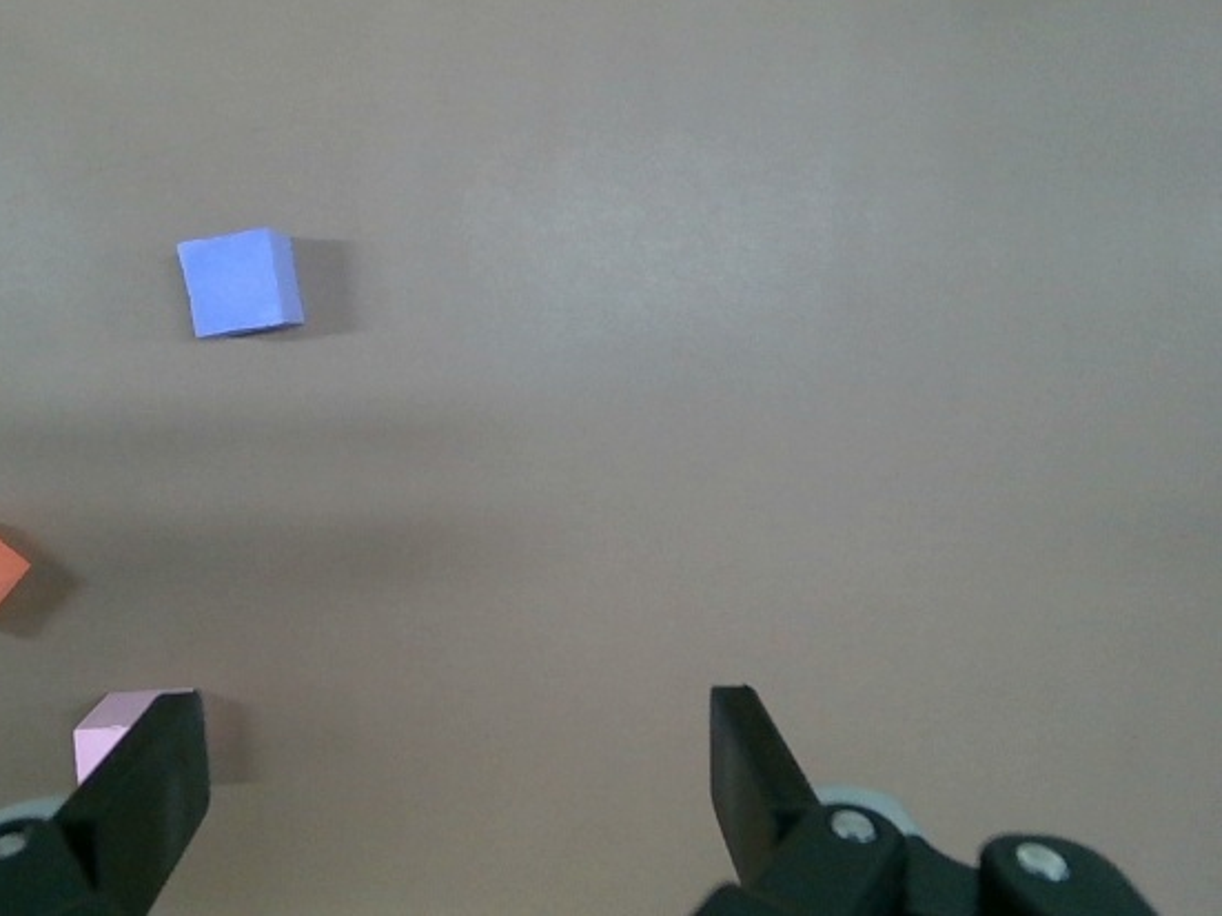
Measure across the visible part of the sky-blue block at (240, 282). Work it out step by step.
Physical size ~ 6.4 cm
Edge pixels: (232, 233), (249, 331)
Size in the image = sqrt((249 - 232)**2 + (331 - 233)**2) = 99 px
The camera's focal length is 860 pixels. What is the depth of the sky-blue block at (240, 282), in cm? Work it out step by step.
Distance from the camera = focal length * physical size / size in the image = 860 * 6.4 / 99 = 55.6 cm
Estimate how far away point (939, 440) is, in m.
0.622
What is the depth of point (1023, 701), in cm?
63.8
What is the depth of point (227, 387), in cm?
61.3
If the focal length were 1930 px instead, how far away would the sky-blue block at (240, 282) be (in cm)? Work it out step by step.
Distance from the camera = focal length * physical size / size in the image = 1930 * 6.4 / 99 = 124.8 cm
